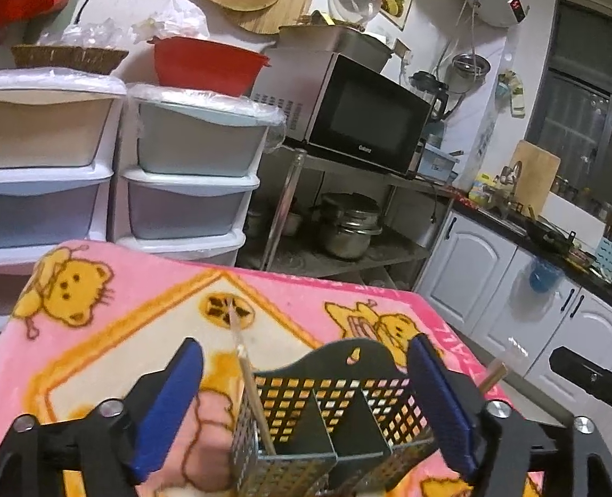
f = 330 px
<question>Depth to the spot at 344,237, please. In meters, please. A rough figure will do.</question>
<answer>1.15 m.</answer>
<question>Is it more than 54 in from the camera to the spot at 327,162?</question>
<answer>No.</answer>
